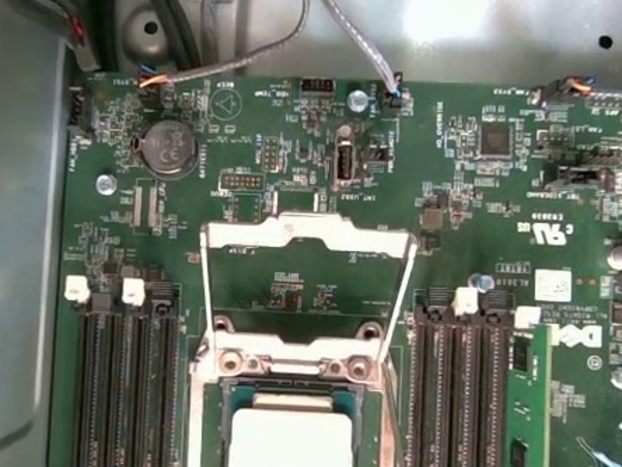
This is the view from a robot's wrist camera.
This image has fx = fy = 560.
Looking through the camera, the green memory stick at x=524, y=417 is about 7.4 in away.
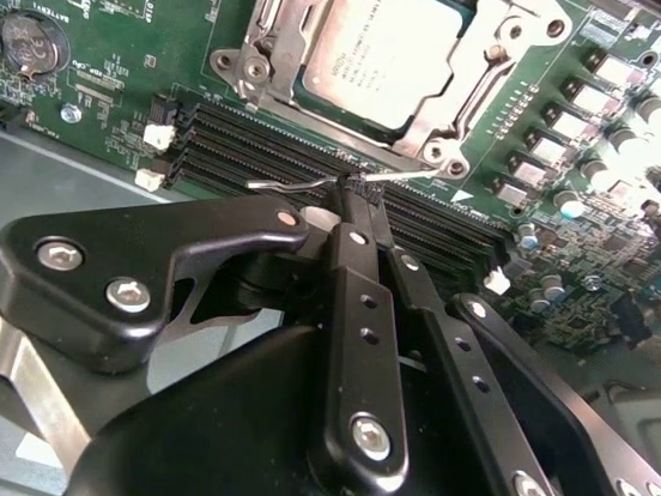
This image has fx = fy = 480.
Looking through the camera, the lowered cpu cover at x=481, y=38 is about 5.7 in away.
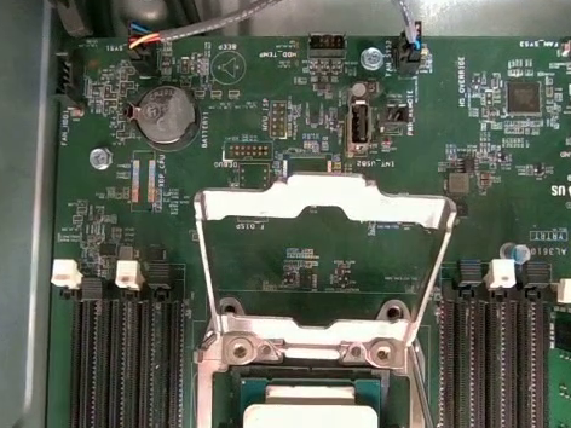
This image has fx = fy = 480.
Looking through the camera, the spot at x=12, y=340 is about 5.8 in away.
